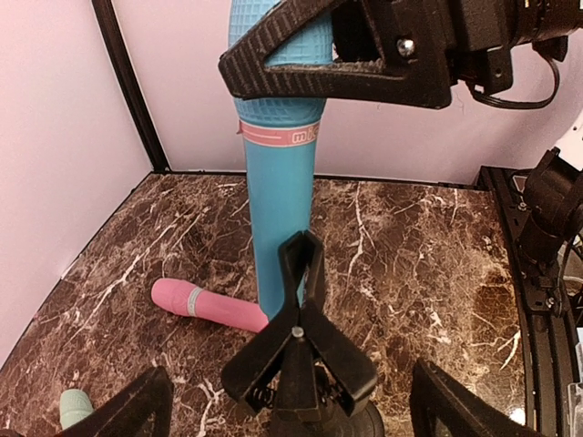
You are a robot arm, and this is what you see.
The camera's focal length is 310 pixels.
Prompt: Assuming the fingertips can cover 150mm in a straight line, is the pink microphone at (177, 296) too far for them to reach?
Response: Yes

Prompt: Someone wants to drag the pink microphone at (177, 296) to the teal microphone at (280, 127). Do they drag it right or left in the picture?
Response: right

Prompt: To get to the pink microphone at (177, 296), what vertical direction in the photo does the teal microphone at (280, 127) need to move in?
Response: down

